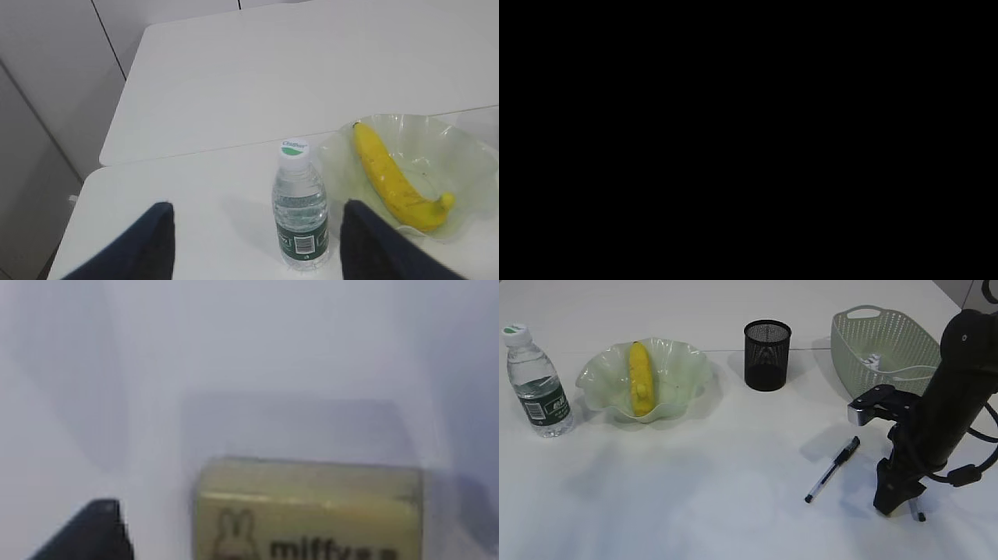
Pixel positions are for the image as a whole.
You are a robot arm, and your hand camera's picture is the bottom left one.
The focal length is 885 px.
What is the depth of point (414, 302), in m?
0.123
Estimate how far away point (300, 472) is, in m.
0.129
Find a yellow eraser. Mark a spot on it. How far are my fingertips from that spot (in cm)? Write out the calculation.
Where the fingertips would meet: pixel (311, 521), depth ≈ 12.1 cm
Yellow eraser: pixel (308, 545), depth ≈ 12.3 cm
Ahead = object depth - fingertip depth = 12.3 - 12.1 = 0.2 cm
Right of the fingertips ≈ 0.0 cm
Down from the fingertips ≈ 0.4 cm
Straight-line distance = √(ahead² + right² + down²) = √(0.2² + 0.0² + 0.4²) = 0.4 cm
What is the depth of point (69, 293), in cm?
13.2
